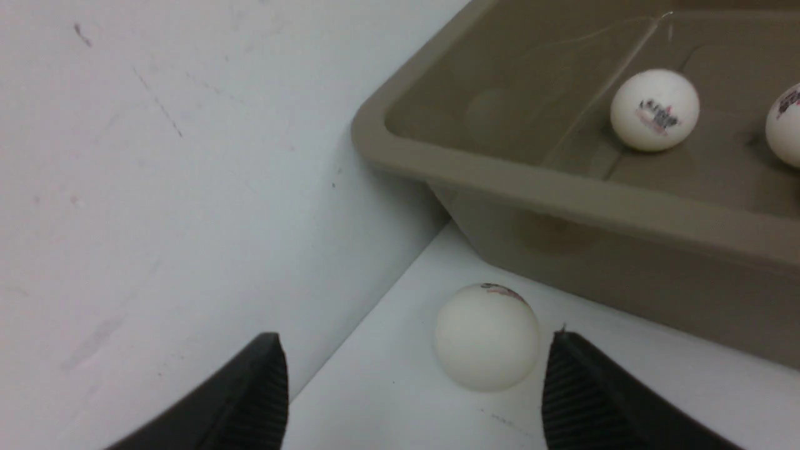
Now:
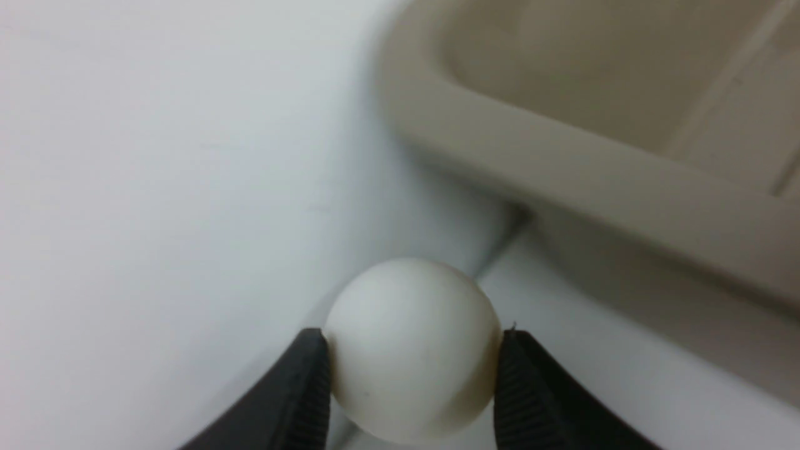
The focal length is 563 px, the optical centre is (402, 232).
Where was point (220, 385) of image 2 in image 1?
[282, 279]
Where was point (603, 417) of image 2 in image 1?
on the gripper
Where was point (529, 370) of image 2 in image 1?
on the gripper
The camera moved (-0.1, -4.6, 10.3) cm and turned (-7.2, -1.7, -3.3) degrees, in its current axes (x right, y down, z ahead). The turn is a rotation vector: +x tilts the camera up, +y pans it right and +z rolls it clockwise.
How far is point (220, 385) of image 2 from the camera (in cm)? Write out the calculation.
Same point in image 1: (282, 279)
Lens distortion: small
With the camera's turn undone = (282, 279) rotated by (7.2, 1.7, 3.3) degrees = (299, 202)
Shift in y = 202 - 385 = -183 px
Pixels from centre = 202 - 232 = -30 px
Depth = (focal length * move down - pixels from centre * move ahead) / shift = (563 * (-4.6) - (-30) * 10.3) / (-183) = (-2589.8 - (-309)) / (-183) = -2280.8 / (-183) = 12.5 cm
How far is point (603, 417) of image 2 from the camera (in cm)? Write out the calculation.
Same point in image 1: it moves with the camera, so can't triangulate
Depth: about 8.3 cm
